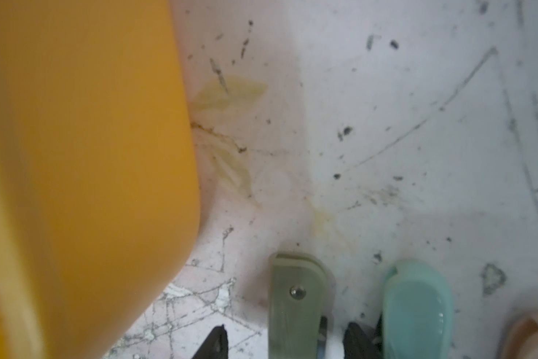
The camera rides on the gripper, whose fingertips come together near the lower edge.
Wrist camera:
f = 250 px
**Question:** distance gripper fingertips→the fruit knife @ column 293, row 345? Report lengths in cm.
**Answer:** Close to 0.4 cm.

